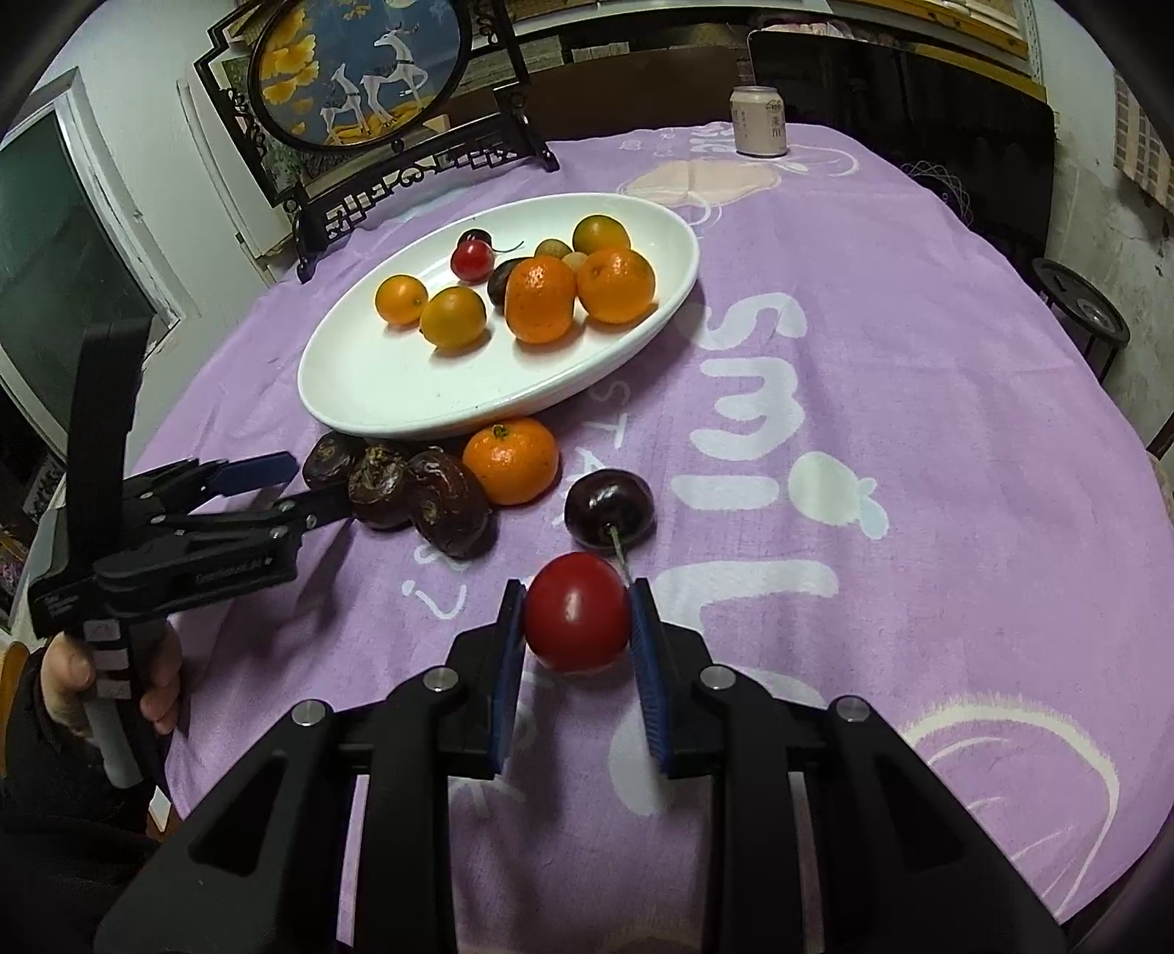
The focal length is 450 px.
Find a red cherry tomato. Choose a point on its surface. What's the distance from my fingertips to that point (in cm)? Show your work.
Where the fingertips would meet: at (585, 603), depth ≈ 12.9 cm
Red cherry tomato: at (578, 622), depth ≈ 10.3 cm
Forward = object depth − fingertip depth = 10.3 − 12.9 = -2.6 cm
Right of the fingertips ≈ -0.2 cm
Down from the fingertips ≈ -0.3 cm
Total distance = √(forward² + right² + down²) = √((-2.6)² + (-0.2)² + (-0.3)²) = 2.6 cm
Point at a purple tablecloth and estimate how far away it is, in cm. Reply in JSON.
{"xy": [881, 368], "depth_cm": 17.7}
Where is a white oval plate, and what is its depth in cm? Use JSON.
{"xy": [367, 390], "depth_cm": 25.1}
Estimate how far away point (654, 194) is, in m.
0.36
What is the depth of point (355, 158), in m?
1.06
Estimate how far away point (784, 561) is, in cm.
14.0
